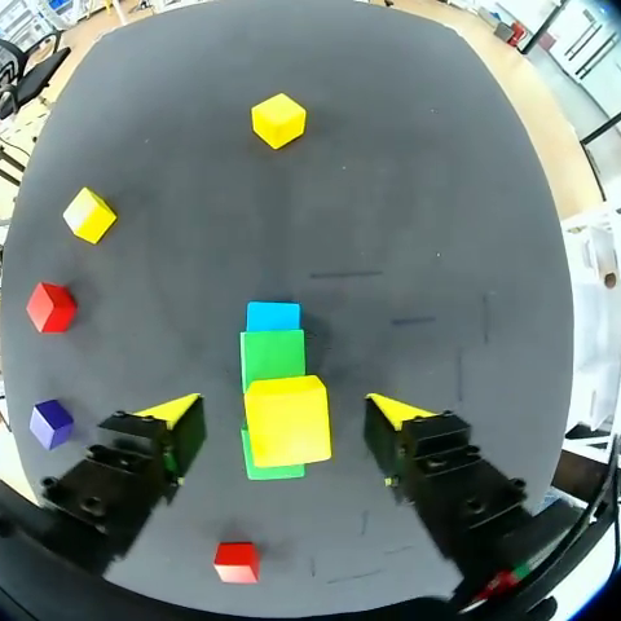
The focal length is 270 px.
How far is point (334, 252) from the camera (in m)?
0.189
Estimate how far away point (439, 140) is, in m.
0.204
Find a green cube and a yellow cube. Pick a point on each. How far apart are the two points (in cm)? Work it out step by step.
Green cube: at (273, 355), depth ≈ 12.5 cm
Yellow cube: at (278, 119), depth ≈ 16.9 cm
Offset across the image ≈ 15.9 cm
Depth offset = 16.9 - 12.5 = 4.4 cm
Straight-line distance = sqrt(offset across the image^2 + depth offset^2) = sqrt(15.9^2 + 4.4^2) = 16.5 cm
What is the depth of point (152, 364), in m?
0.176
